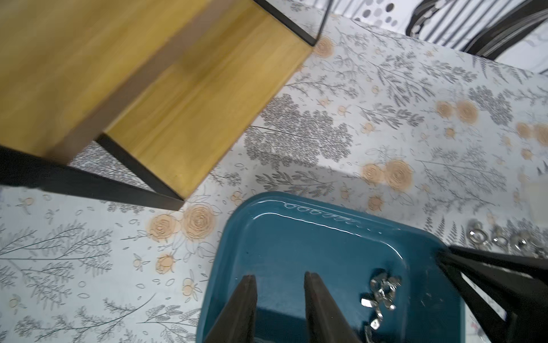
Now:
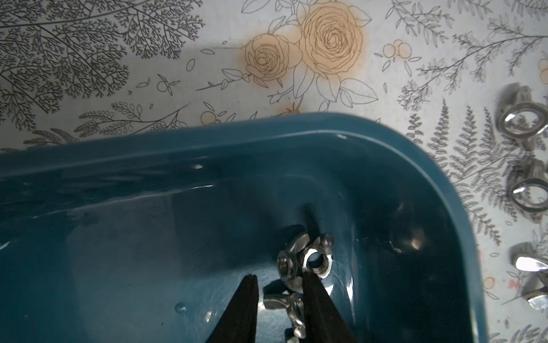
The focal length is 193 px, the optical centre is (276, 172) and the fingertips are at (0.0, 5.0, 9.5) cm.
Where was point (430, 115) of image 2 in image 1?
[436, 219]
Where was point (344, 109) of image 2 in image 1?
[399, 205]
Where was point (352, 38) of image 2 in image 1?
[406, 176]
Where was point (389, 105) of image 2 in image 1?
[418, 209]
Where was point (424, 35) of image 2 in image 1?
[436, 185]
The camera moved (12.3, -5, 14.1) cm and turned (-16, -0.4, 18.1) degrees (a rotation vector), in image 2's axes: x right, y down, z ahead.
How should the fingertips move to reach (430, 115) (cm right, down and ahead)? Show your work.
In image 1: (436, 219)
Lens distortion: small
Corrected for the turn = (436, 219) rotated by (16, 0.4, -18.1) degrees = (438, 113)
Parallax in x = 438 − 430 = 8 px, too small to triangulate
Depth by eye ≈ 12.4 cm
Right of the camera ≈ 9.9 cm
Down from the camera ≈ -3.5 cm
From the fingertips = (right, down, depth) − fingertips = (9.9, -3.5, 12.4) − (0.0, 5.0, 9.5) = (9.9, -8.5, 2.9) cm
Between the fingers? no
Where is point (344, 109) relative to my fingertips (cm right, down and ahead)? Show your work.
In image 1: (399, 205)
Lens distortion: small
Corrected for the turn = (399, 205) rotated by (16, 0.4, -18.1) degrees = (399, 110)
Parallax in x = 399 − 344 = 55 px
Pixels from centre = 399 − 276 = 123 px
Depth = (focal length × move right − pixels from centre × move ahead) / parallax = (193 × 12.3 − 123 × 14.1) / 55 = (2373.9 − 1734.3) / 55 = 639.6 / 55 = 11.6 cm
Right of the camera ≈ 4.1 cm
Down from the camera ≈ -3.6 cm
From the fingertips = (right, down, depth) − fingertips = (4.1, -3.6, 11.6) − (0.0, 5.0, 9.5) = (4.1, -8.6, 2.1) cm
Between the fingers? no
